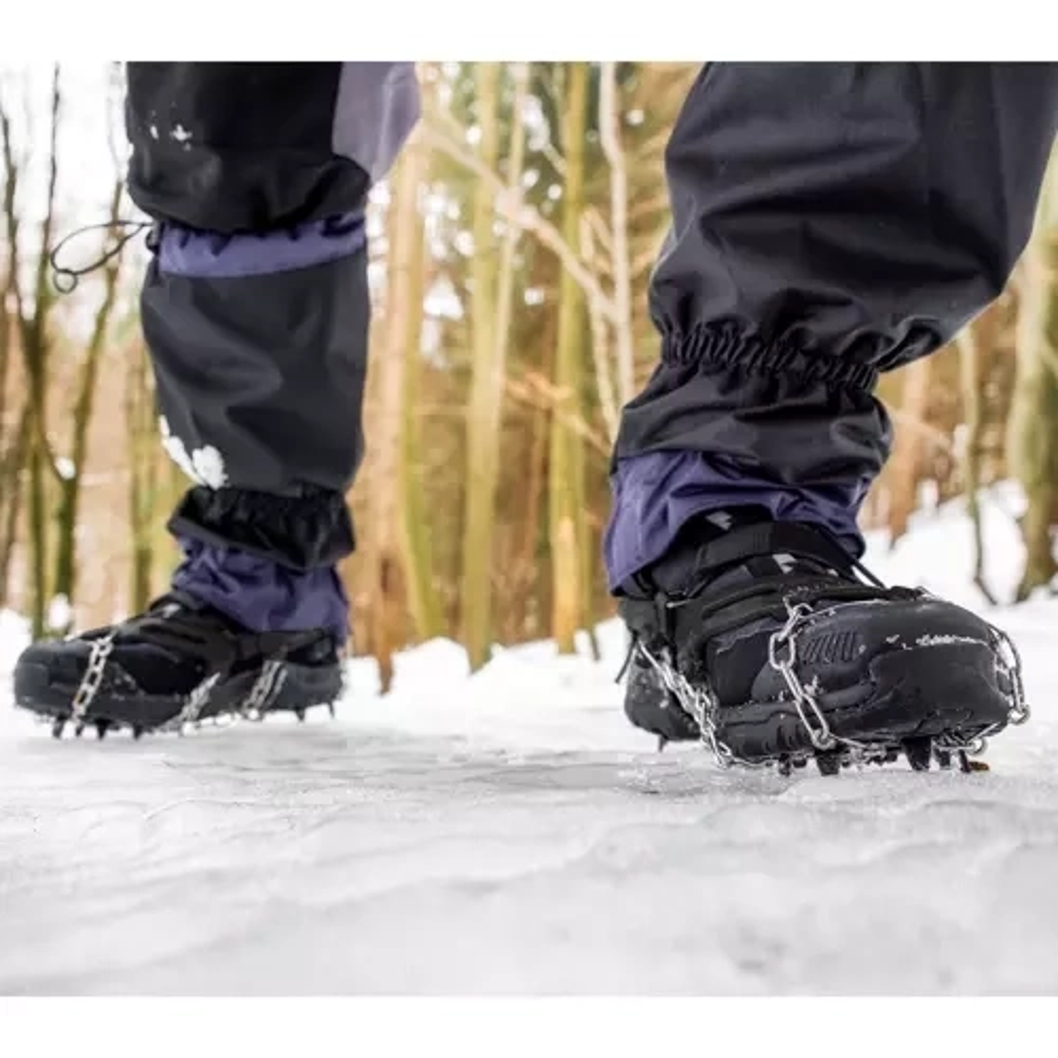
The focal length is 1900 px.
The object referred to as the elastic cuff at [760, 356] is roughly 128 millimeters long.
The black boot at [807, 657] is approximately 124 millimeters in width.
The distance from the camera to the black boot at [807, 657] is 1000 millimeters.
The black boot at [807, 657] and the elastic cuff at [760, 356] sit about 205 millimeters from each other.
